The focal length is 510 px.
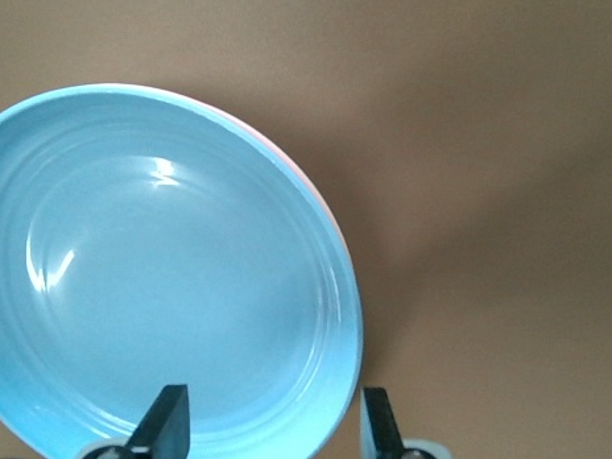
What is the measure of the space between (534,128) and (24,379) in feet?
0.913

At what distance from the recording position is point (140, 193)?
0.242m

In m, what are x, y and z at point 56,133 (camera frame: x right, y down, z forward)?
(-0.111, -0.043, 0.227)

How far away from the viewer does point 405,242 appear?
0.789 ft

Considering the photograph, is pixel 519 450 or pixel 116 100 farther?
pixel 519 450

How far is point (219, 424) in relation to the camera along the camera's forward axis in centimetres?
26.8

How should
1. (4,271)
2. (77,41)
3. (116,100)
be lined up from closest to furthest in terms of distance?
(116,100), (77,41), (4,271)

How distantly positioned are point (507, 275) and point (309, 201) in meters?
0.103

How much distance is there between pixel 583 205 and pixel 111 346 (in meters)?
0.240

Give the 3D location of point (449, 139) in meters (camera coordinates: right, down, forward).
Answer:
(0.064, -0.040, 0.226)

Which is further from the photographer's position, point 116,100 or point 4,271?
point 4,271

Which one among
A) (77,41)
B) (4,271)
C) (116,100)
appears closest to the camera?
(116,100)

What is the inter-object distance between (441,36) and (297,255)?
0.375 feet

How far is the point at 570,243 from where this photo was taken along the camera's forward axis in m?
0.232

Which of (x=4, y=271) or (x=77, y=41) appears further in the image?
(x=4, y=271)

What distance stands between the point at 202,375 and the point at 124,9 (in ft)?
0.587

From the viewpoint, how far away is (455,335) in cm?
25.0

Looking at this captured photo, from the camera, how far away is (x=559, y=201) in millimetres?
227

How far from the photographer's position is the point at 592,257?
0.761 feet

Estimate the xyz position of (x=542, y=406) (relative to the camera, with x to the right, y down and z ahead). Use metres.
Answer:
(0.119, 0.090, 0.254)

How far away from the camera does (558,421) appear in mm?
255

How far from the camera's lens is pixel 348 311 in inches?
8.90

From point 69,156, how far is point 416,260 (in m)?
0.169
